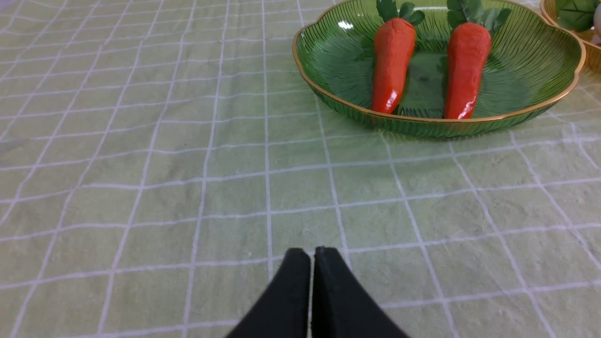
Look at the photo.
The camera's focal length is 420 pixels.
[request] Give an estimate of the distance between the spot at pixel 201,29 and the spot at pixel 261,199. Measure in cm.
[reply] approximately 31.0 cm
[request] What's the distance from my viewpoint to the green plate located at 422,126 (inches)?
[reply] approximately 12.1 in
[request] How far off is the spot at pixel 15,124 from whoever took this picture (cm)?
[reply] approximately 38.5 cm
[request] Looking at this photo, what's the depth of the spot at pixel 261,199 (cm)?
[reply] approximately 30.0 cm
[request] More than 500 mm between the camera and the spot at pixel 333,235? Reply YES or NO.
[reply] NO
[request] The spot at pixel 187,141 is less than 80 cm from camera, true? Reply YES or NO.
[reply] YES
